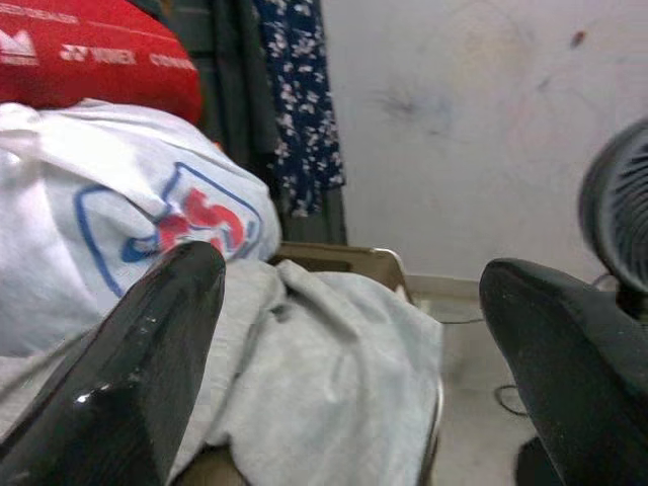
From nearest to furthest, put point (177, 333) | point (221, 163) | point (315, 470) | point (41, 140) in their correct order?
point (177, 333) → point (315, 470) → point (41, 140) → point (221, 163)

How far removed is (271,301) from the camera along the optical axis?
297 millimetres

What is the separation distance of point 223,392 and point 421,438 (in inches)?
4.92

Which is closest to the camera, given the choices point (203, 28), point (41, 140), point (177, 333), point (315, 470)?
point (177, 333)

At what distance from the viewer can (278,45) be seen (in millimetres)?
930

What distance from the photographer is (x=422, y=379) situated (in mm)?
291

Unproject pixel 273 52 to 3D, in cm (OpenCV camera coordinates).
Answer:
(-11.4, -43.0, 91.8)

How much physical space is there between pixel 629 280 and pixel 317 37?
94.4 centimetres

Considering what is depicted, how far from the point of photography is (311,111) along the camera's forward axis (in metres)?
1.16

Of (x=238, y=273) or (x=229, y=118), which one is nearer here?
(x=238, y=273)

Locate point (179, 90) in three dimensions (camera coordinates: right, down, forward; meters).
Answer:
(-0.158, -0.166, 0.446)

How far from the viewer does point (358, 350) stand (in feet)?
0.88

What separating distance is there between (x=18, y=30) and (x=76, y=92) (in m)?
0.06

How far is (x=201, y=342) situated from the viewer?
0.09m

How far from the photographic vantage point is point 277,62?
3.043 feet

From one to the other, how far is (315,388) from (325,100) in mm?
1069

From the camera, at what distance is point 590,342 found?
6.3 centimetres

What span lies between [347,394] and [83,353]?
0.20 metres

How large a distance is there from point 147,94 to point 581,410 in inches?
17.67

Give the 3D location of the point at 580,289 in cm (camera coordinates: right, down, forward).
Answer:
(4.7, 0.9, 7.5)

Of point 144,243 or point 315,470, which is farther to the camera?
point 144,243

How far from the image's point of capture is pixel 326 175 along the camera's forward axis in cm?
123.4

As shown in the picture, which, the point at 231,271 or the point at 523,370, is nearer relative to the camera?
the point at 523,370
